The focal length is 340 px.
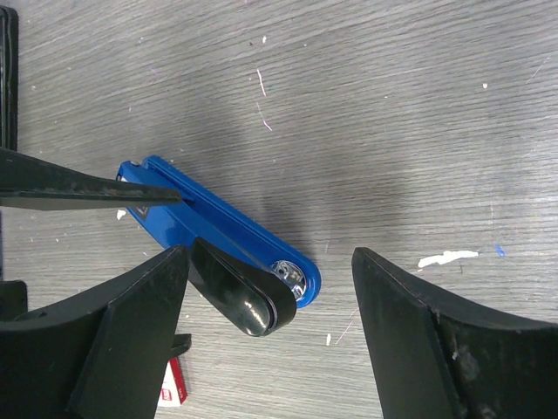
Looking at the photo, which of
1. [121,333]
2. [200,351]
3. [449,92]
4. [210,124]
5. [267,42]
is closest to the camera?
[121,333]

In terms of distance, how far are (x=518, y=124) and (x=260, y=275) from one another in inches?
5.87

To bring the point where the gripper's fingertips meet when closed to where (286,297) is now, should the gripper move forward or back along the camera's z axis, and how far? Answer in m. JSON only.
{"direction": "forward", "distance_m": 0.024}

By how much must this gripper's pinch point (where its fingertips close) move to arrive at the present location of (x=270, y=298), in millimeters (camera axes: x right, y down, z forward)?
(0, 24, 17)

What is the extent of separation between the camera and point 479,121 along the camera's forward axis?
0.569ft

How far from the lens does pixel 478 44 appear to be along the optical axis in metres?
0.168

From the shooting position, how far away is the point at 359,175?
200mm

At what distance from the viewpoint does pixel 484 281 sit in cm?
18.6

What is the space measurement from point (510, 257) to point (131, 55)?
27.2cm

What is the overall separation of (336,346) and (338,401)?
41 mm

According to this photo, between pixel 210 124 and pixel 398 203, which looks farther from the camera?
pixel 210 124

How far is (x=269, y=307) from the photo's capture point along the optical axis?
0.165 metres

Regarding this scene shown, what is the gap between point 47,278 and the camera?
320 mm

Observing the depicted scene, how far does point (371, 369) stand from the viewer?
21.8 centimetres

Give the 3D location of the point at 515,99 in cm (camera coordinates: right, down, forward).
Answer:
(11.9, -5.6, 16.7)

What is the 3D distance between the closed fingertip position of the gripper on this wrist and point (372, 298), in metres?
0.048

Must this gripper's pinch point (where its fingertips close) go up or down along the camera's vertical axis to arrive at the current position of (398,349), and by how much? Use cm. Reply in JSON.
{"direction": "down", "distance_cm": 2.1}

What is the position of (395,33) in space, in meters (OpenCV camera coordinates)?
(0.064, -0.095, 0.180)

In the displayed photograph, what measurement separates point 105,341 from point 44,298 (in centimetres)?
31.3

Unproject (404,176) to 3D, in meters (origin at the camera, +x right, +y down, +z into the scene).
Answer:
(0.073, -0.021, 0.191)

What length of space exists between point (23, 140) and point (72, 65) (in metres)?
0.090

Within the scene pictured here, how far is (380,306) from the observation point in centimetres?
11.2

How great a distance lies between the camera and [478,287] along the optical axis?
7.38 inches

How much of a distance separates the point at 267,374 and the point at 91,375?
19.6 centimetres

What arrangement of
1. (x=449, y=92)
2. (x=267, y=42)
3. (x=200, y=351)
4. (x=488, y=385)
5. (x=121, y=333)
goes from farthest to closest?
1. (x=200, y=351)
2. (x=267, y=42)
3. (x=449, y=92)
4. (x=121, y=333)
5. (x=488, y=385)

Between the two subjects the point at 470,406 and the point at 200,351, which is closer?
the point at 470,406

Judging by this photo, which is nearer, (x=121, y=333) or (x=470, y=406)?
(x=470, y=406)
